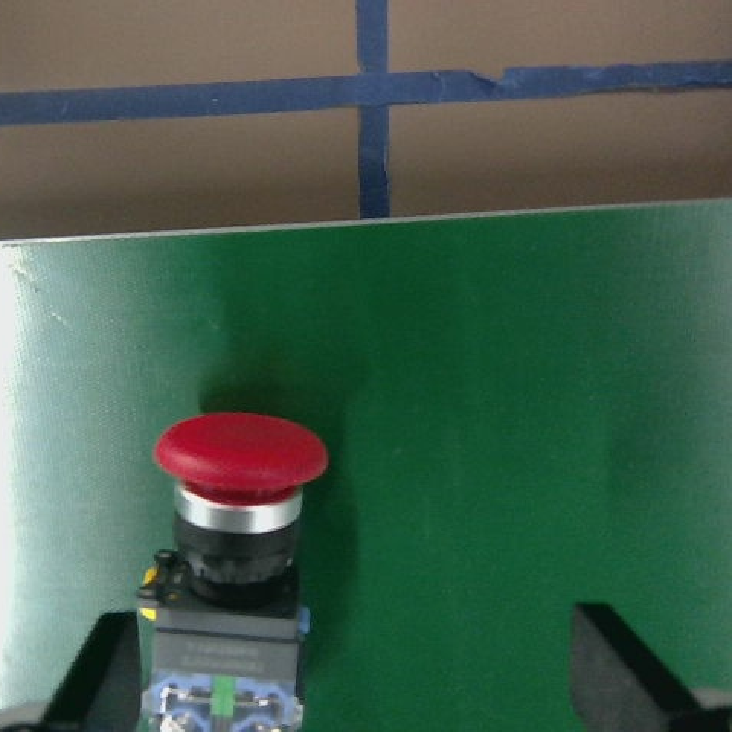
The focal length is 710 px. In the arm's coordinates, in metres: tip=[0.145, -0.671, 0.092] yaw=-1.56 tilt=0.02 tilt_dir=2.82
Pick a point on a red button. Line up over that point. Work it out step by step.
Red button: at (238, 458)
Where the gripper would land: (343, 574)
Error right in the picture ≈ -0.024 m
Error up in the picture ≈ 0.038 m
Picture right, in the arm's axes = (cos(yaw), sin(yaw)) = (cos(-1.56), sin(-1.56)) = (0.011, -1.000)
Picture up, in the arm's axes = (-sin(yaw), cos(yaw)) = (1.000, 0.011)
Move = error right × picture right + error up × picture up = -0.024 × (0.011, -1.000) + 0.038 × (1.000, 0.011) = (0.038, 0.024) m
Goal = tip + move = (0.145, -0.671) + (0.038, 0.024) = (0.183, -0.647) m
Length of the move = √(0.038² + 0.024²) = 0.045 m
Already lined up (within 0.02 m)? 0.045 ≥ 0.02, so no
